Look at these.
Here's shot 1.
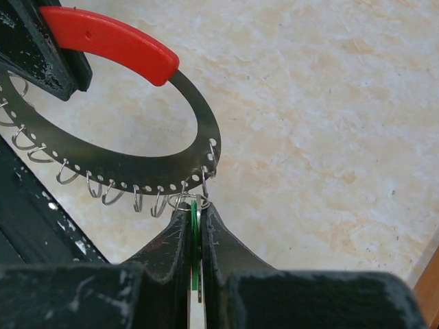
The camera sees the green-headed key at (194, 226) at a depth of 11.2 centimetres.
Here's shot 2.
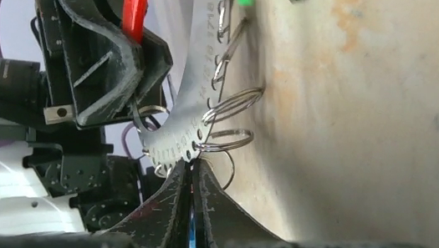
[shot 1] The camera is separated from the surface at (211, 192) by 35.9 centimetres.
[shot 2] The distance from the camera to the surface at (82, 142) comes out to 33.6 centimetres.
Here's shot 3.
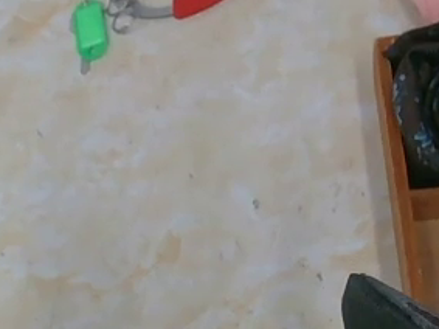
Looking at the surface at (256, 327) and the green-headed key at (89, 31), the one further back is the green-headed key at (89, 31).
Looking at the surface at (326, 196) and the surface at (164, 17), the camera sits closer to the surface at (326, 196).
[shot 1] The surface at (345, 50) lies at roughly 44.6 centimetres from the camera.
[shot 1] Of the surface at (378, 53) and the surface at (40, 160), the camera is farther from the surface at (378, 53).
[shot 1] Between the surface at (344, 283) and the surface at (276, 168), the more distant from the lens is the surface at (276, 168).
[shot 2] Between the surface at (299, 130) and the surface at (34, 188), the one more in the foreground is the surface at (299, 130).
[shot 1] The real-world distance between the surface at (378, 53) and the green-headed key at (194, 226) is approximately 45.7 centimetres.
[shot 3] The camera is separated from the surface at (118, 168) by 42.7 centimetres.
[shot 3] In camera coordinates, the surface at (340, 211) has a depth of 38.6 centimetres.
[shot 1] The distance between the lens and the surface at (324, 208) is 36.5 centimetres.
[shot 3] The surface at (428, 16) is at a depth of 40.0 centimetres.
